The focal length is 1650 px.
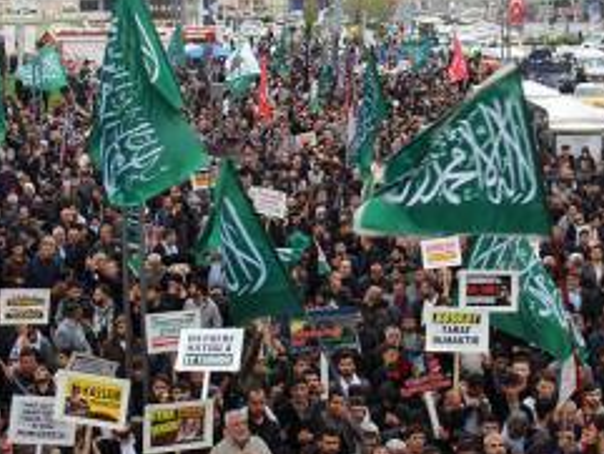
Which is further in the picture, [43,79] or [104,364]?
[43,79]

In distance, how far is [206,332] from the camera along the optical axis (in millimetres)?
11703

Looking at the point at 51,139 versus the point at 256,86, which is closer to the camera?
the point at 51,139

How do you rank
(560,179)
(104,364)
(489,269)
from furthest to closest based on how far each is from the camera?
1. (560,179)
2. (489,269)
3. (104,364)

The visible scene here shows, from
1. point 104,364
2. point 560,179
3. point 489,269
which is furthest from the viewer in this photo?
point 560,179

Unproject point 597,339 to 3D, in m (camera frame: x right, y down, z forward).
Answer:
(2.66, 1.01, 14.82)

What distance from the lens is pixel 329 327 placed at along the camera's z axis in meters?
13.5

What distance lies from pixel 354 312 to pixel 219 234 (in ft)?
5.04

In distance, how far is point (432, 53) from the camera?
63.4m

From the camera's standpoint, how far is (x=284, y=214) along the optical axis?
19620 millimetres

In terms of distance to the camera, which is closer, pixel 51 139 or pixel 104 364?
pixel 104 364

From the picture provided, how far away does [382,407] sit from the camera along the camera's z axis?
13085mm

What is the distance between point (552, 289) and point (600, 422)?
2761 millimetres

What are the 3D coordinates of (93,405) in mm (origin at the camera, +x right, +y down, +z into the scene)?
(-1335, 1140, 10673)

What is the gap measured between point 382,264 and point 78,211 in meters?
6.04

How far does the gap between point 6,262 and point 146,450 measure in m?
8.09

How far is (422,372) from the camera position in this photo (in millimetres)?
13613

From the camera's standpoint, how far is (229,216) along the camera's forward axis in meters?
12.8

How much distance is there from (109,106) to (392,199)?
2.31m

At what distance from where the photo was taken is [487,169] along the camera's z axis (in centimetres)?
1216

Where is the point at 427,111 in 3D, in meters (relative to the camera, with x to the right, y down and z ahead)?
(2.89, -2.66, 37.83)

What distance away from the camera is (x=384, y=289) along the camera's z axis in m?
16.4

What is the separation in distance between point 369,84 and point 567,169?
3903 millimetres
